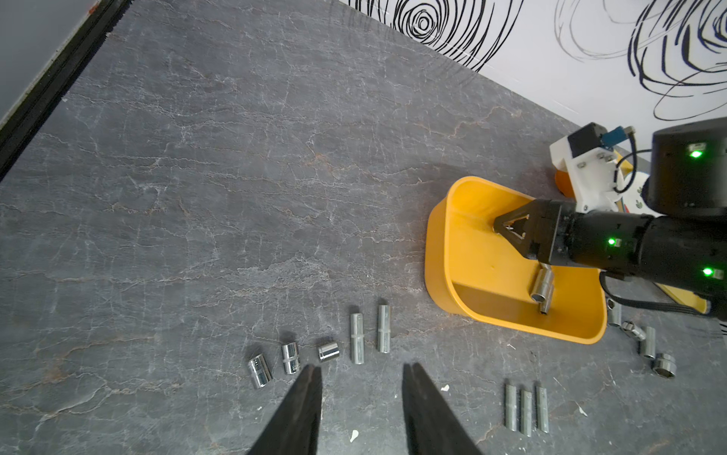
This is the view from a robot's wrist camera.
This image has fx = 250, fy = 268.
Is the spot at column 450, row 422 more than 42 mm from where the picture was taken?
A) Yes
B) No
A) Yes
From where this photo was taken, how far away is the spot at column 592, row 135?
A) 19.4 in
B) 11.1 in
B) 11.1 in
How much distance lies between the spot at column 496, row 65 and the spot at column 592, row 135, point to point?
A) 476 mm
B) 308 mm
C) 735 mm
B) 308 mm
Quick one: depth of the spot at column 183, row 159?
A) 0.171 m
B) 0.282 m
B) 0.282 m
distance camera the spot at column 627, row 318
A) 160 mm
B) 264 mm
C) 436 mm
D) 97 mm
C) 436 mm
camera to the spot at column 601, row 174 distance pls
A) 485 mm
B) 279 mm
B) 279 mm
